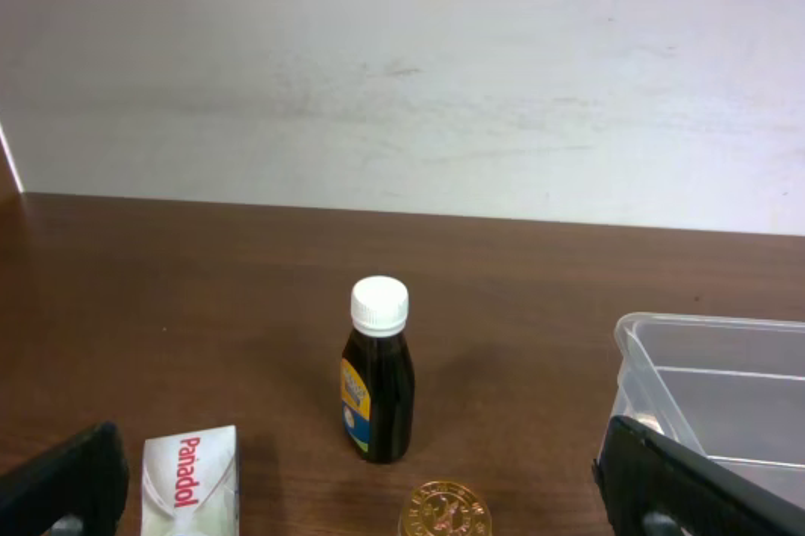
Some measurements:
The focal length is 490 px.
Operator: Say the move that gets the fingers lined up with the gold-lidded jar.
Robot: Right 0.035 meters, down 0.115 meters.
Operator: How far must I push the gripper forward so the fingertips line up with the white cap?
Robot: ~0.151 meters.
Operator: Verify: TCP axis passes within 0.04 meters of the white cap. Return a boolean.
Robot: False
Operator: How far ahead of the fingertips, in the direction they point, is the gold-lidded jar?
Robot: ~0.073 meters.
Operator: What lateral offset do the fingertips have to make up to be aligned with the dark bottle?
Robot: Right 0.006 meters.
Operator: if the hand moves 0.06 meters straight ahead, does it still fall short of the dark bottle
Return a boolean.
Robot: True
